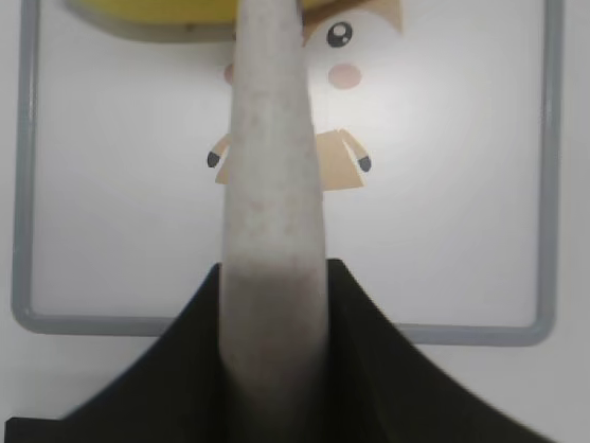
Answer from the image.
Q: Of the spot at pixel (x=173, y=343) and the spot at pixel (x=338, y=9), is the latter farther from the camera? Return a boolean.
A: True
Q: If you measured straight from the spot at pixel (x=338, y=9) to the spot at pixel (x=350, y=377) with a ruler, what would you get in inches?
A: 6.7
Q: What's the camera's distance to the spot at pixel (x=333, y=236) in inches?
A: 8.5
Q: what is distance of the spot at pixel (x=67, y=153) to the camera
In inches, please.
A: 8.6
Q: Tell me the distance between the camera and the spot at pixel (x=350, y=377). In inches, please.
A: 3.2
